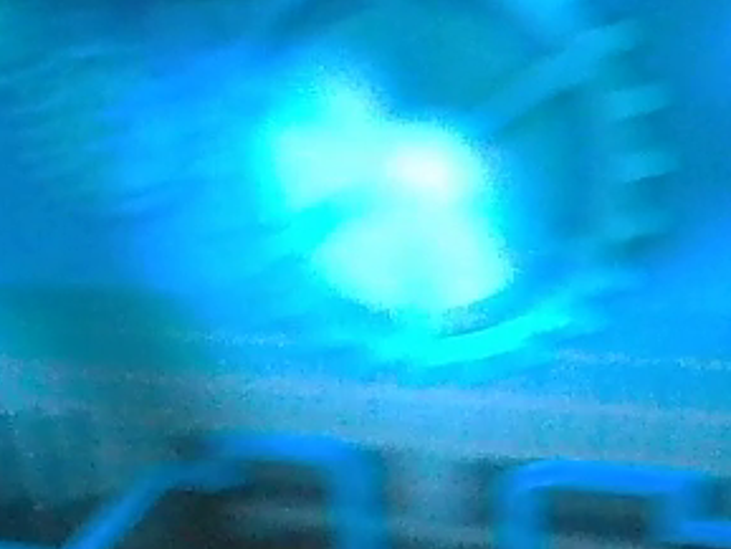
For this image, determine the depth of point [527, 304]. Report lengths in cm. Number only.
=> 59.9
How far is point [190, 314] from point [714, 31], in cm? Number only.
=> 37.8
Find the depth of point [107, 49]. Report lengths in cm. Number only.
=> 63.0
